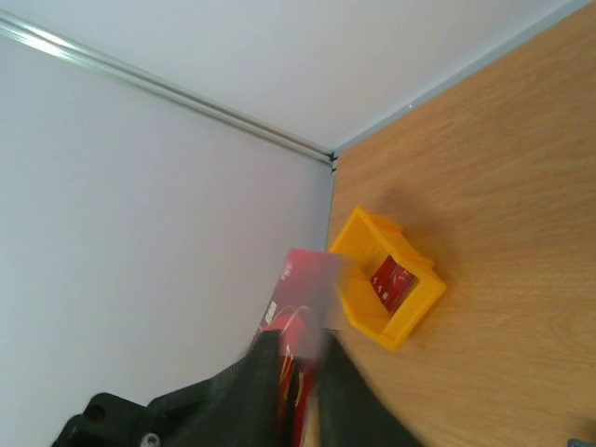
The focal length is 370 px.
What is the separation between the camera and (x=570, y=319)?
0.341 metres

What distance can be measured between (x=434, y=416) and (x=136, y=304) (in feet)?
1.629

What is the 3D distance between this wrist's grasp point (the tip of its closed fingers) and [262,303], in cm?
67.7

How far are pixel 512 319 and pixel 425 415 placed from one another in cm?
16.4

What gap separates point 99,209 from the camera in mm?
637

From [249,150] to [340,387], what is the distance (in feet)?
2.546

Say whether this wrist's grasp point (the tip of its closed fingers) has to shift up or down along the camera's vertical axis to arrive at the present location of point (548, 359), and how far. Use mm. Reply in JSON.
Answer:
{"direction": "down", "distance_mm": 100}

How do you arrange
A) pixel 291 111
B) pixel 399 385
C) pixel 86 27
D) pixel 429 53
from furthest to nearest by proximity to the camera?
pixel 291 111 → pixel 86 27 → pixel 429 53 → pixel 399 385

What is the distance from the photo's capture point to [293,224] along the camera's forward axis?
82.9 cm

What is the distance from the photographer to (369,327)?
49.5 centimetres

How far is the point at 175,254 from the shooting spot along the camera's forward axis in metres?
0.687

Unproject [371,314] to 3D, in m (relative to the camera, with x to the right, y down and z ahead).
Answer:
(0.108, 0.134, 0.523)

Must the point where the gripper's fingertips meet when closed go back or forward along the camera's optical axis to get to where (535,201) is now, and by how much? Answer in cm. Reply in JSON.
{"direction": "forward", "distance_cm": 30.7}

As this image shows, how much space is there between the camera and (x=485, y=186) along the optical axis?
0.464m

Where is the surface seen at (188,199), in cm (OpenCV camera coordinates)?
(-21.0, -4.1, 72.0)

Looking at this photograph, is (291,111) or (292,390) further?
(291,111)

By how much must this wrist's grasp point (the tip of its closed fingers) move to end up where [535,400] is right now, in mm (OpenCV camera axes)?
(230, 139, 253)

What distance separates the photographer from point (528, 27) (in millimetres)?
483

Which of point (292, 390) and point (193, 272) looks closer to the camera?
point (292, 390)

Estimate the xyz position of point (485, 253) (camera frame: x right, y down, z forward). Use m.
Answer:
(0.229, 0.040, 0.438)

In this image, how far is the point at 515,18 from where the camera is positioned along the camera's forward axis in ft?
1.563

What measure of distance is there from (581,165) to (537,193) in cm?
4.8

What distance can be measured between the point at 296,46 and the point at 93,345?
1.917 ft

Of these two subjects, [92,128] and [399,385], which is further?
[92,128]

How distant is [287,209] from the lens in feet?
2.717

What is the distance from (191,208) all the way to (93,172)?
181 millimetres

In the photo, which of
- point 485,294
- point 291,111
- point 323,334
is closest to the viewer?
point 323,334
